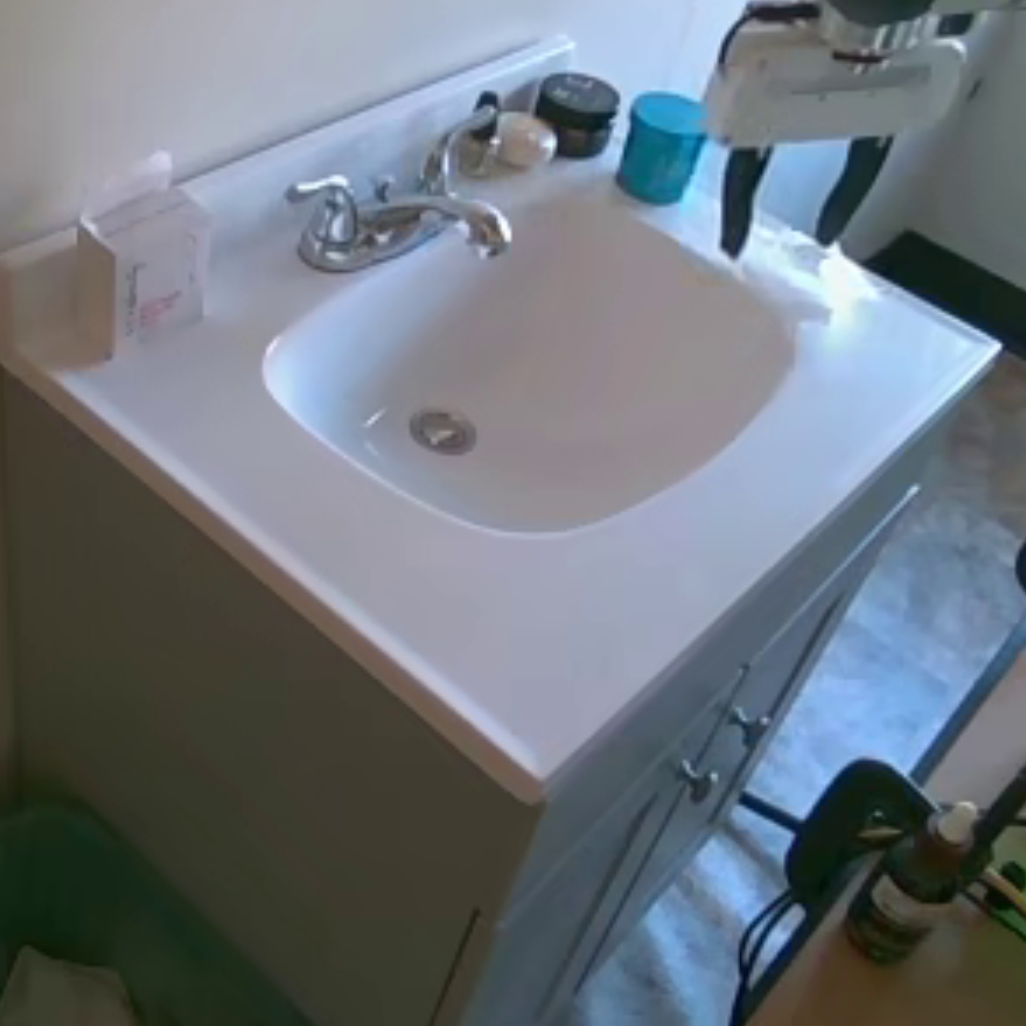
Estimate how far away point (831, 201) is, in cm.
104.2
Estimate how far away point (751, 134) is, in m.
0.943
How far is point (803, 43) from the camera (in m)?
0.913
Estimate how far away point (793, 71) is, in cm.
92.5
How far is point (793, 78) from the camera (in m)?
0.929
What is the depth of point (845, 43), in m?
0.905
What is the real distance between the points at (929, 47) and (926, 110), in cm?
6.1
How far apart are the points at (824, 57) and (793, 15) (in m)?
0.038
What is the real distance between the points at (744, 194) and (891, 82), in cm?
12.4
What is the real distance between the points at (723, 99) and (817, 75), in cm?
7.0
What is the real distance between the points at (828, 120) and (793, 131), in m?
0.028
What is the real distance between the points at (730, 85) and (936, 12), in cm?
15.4
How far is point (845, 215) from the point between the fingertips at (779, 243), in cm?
5.2
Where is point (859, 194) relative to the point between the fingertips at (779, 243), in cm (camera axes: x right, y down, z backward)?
5.4, -3.4, 1.9
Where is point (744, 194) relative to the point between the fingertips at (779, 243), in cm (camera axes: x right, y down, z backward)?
-4.4, -2.6, 5.9
